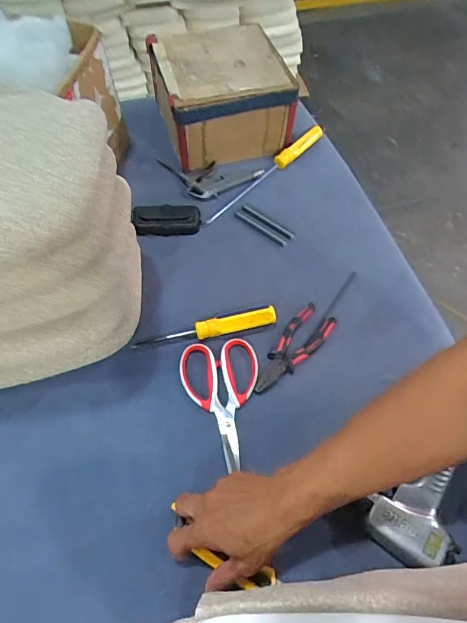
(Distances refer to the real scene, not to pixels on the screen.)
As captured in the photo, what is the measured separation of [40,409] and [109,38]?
1.82 m

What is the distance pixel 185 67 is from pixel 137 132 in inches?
5.75

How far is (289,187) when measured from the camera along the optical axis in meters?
0.74

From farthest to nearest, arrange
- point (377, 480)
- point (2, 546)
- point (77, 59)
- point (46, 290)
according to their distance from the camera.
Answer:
point (77, 59) > point (2, 546) > point (46, 290) > point (377, 480)

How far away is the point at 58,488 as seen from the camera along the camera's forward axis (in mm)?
514

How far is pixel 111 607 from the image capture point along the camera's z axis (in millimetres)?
455

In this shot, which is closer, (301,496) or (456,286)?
(301,496)

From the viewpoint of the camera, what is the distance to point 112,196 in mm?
493

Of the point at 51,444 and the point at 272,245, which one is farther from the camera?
the point at 272,245

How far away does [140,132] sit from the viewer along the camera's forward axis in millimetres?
818

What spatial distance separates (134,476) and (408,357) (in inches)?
15.54

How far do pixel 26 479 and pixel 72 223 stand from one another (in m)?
0.33

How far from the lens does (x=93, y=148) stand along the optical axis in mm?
418

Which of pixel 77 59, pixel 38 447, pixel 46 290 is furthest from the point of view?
pixel 77 59

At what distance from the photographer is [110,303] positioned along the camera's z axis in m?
0.49

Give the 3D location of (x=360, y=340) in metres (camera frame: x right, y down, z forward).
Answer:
(0.180, 0.041, 0.612)

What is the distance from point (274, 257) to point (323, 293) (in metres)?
0.10

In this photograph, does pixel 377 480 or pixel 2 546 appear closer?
pixel 377 480

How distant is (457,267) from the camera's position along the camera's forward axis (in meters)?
1.51

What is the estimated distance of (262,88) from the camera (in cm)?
68.6

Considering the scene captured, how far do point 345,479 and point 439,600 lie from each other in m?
0.11

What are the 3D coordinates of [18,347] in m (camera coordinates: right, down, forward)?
(-0.245, 0.041, 0.494)

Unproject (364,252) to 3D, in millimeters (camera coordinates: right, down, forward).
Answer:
(213, -96, 705)
